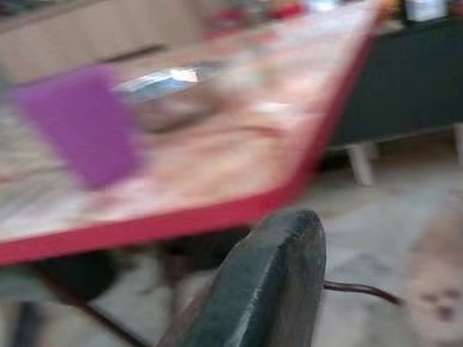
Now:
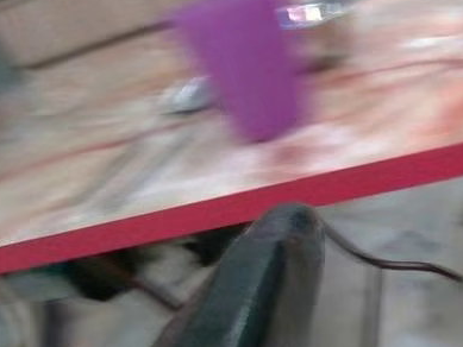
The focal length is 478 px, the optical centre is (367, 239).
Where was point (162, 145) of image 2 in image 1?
[39, 184]
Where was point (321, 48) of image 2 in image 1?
[191, 106]
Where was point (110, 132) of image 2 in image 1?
[17, 166]
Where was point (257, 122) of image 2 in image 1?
[93, 175]
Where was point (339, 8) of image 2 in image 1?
[211, 72]
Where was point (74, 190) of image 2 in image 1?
out of view
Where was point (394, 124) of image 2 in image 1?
[182, 184]
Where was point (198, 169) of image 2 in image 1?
[44, 208]
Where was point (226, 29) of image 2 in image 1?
[55, 107]
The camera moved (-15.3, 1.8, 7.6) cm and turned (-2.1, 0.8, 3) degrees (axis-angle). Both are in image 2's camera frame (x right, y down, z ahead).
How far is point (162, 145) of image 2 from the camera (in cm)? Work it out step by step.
Same point in image 1: (39, 184)
Lens distortion: small
Without the rotation = (39, 184) rotated by (2.1, -0.8, -3) degrees = (25, 183)
Parallax in x = 25 - 162 = -137 px
Pixels from centre = 25 - 367 = -342 px
Depth = (focal length · move right - pixels from centre · move ahead) / parallax = (478 · (-15.3) - (-342) · 7.6) / (-137) = (-7313.4 - (-2599.2)) / (-137) = -4714.2 / (-137) = 34.4 cm
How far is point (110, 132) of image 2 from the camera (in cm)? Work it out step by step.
Same point in image 1: (17, 166)
Lens distortion: small
Without the rotation = (17, 166) rotated by (2.1, -0.8, -3) degrees = (1, 166)
Parallax in x = 1 - 110 = -109 px
Pixels from centre = 1 - 367 = -366 px
Depth = (focal length · move right - pixels from centre · move ahead) / parallax = (478 · (-15.3) - (-366) · 7.6) / (-109) = (-7313.4 - (-2781.6)) / (-109) = -4531.8 / (-109) = 41.6 cm
